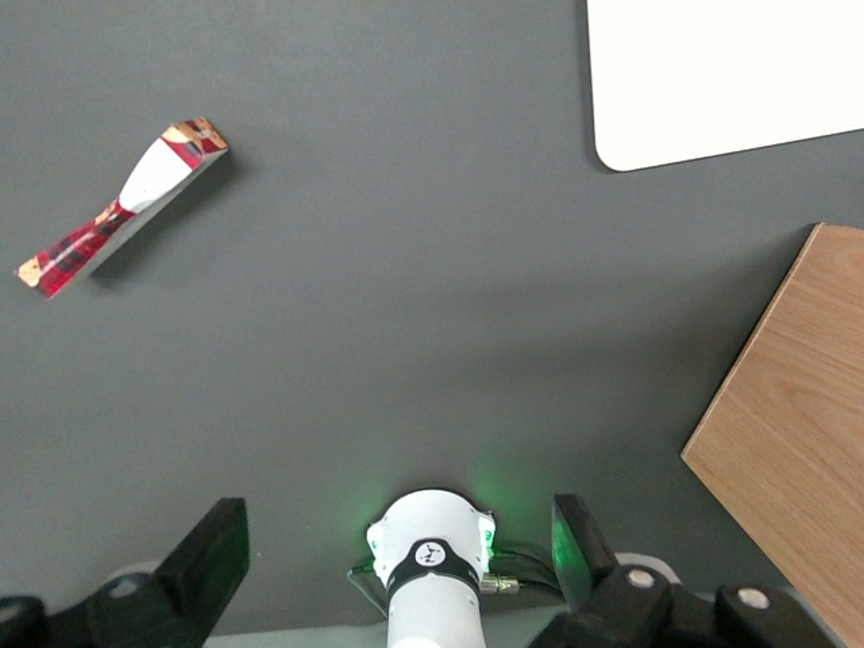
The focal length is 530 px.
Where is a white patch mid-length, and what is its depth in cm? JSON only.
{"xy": [155, 173], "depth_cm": 50.4}
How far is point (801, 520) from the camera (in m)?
0.546
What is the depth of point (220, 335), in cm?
65.3
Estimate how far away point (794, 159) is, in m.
0.600
